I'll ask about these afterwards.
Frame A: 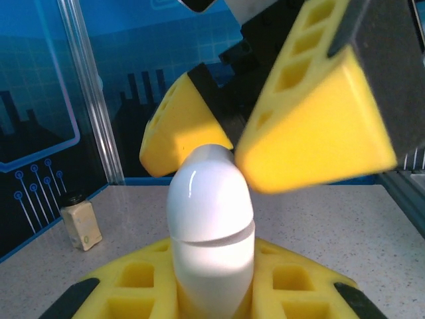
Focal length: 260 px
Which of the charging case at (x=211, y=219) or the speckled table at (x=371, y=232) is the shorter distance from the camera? The charging case
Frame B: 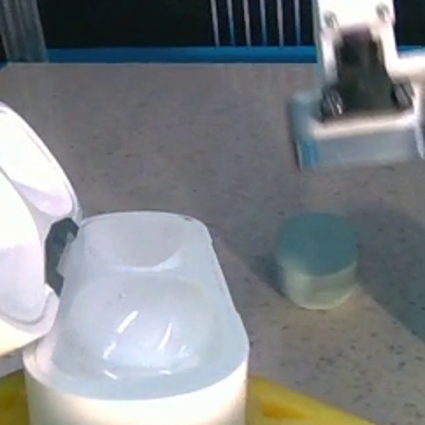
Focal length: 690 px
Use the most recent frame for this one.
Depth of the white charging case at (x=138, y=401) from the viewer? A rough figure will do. 5cm
